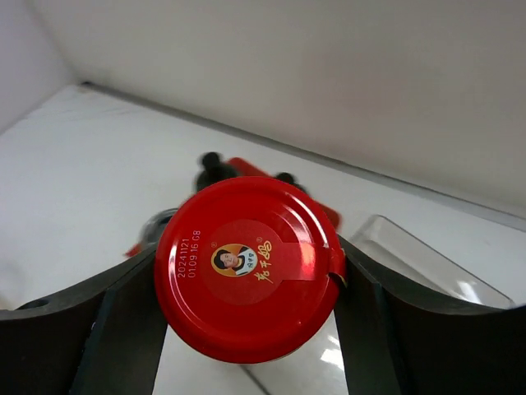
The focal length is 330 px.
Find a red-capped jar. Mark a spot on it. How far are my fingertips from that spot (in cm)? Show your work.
Where the fingertips would meet: at (253, 242), depth ≈ 14.9 cm
Red-capped jar: at (249, 257), depth ≈ 10.8 cm
Forward = object depth − fingertip depth = 10.8 − 14.9 = -4.1 cm
Right of the fingertips ≈ 0.0 cm
Down from the fingertips ≈ 0.0 cm
Total distance = √(forward² + right² + down²) = √((-4.1)² + 0.0² + 0.0²) = 4.1 cm
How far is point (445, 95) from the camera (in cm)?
36.6
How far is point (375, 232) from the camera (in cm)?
42.9
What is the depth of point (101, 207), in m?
0.50
